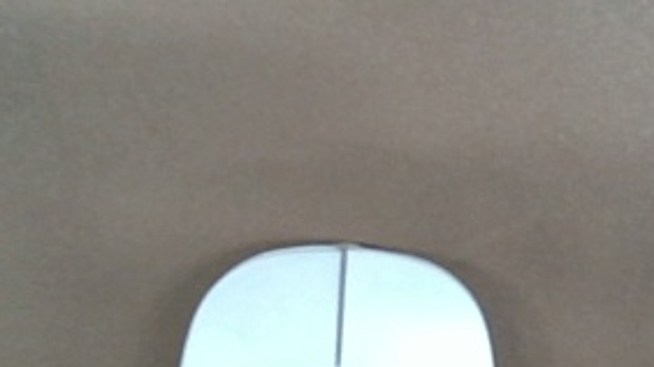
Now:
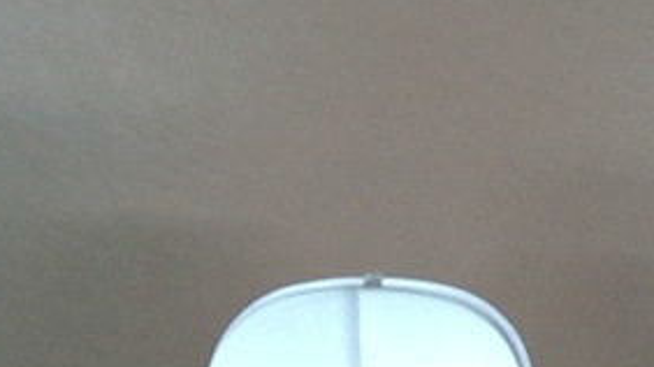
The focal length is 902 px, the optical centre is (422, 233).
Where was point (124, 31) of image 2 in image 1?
out of view
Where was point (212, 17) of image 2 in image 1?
out of view
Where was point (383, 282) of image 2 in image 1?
moved
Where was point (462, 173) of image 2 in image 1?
out of view
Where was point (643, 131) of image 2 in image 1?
out of view
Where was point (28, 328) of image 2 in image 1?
out of view
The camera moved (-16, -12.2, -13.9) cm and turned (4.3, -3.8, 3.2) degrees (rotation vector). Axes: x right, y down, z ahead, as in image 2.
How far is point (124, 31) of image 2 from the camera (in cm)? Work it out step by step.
In image 1: out of view, so can't triangulate
Estimated depth ≈ 29.1 cm
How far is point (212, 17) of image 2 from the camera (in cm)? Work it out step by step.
In image 1: out of view, so can't triangulate
Estimated depth ≈ 28.9 cm
